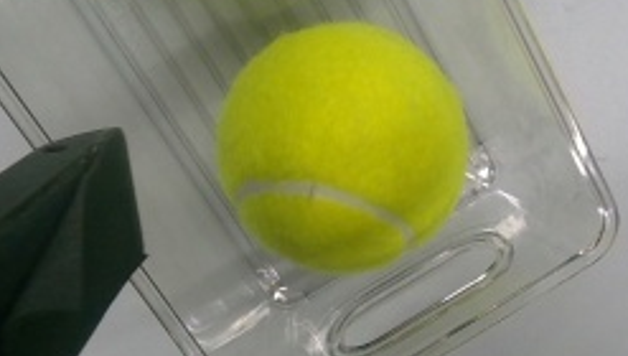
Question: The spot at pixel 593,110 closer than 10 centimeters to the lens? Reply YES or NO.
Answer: NO

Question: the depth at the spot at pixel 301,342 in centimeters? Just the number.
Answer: 20

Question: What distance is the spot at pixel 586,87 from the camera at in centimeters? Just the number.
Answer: 19

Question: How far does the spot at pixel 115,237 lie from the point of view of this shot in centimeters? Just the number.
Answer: 9

